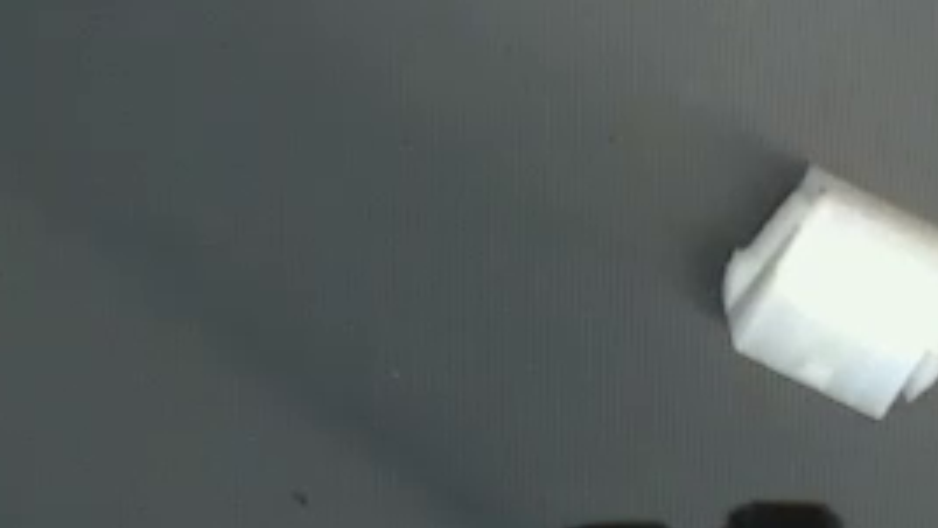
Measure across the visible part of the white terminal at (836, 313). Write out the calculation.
Physical size ~ 2.5 cm
Endpoints: (804, 381), (888, 208)
Size in the image = sqrt((888 - 804)**2 + (381 - 208)**2) = 192 px
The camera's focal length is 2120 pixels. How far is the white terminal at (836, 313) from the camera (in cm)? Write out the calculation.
Distance from the camera = focal length * physical size / size in the image = 2120 * 2.5 / 192 = 27.6 cm
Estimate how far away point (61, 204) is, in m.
0.26
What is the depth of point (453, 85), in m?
0.27
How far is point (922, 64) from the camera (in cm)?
27.3
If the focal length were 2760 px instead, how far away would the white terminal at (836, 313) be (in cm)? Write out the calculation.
Distance from the camera = focal length * physical size / size in the image = 2760 * 2.5 / 192 = 35.9 cm
